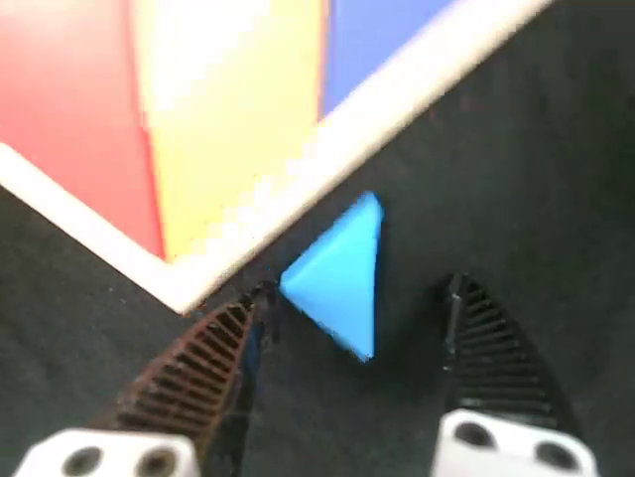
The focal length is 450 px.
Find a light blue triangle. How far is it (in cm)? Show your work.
Pixel: (342, 273)
Edges: (283, 271), (374, 277)
Size in pixels = √((374 − 283)² + (277 − 271)²) = 91 px
Physical size ≈ 2.5 cm
Depth = focal length × physical size / size in pixels = 450 × 2.5 / 91 = 12.4 cm
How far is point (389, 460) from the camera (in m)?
0.16
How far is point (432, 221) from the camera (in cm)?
12.2
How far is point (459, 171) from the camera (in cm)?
11.6
